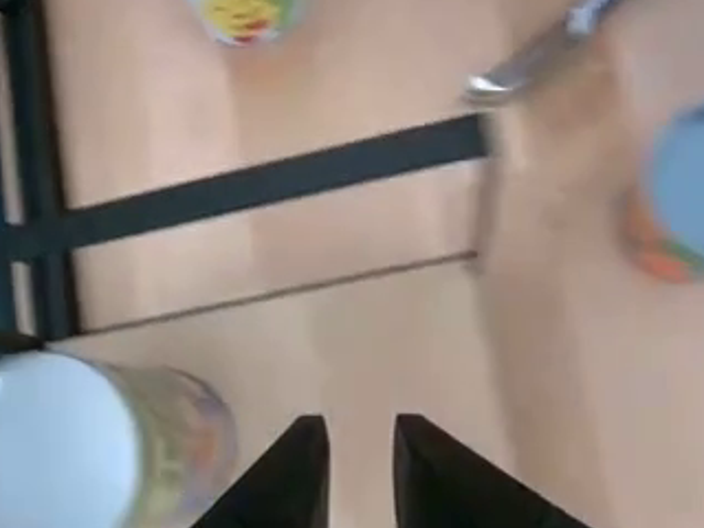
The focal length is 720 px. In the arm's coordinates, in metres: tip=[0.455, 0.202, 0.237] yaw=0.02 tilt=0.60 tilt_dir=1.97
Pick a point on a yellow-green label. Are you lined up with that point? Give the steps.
Yellow-green label: pixel (170, 449)
Going straight down, the gripper lands at: (438, 457)
Offset right in the image ≈ -0.081 m
Offset up in the image ≈ 0.002 m
Image right, in the arm's axes = (cos(yaw), sin(yaw)) = (cos(0.02), sin(0.02)) = (1.000, 0.020)
Image up, in the arm's axes = (-sin(yaw), cos(yaw)) = (-0.020, 1.000)
Move = offset right × image right + offset up × image up = -0.081 × (1.000, 0.020) + 0.002 × (-0.020, 1.000) = (-0.081, 0.000) m
New position = tip + move = (0.455, 0.202) + (-0.081, 0.000) = (0.374, 0.202) m
Length of the move = √((-0.081)² + 0.000²) = 0.081 m
Lined up (within 0.02 m)? 0.081 ≥ 0.02, so no
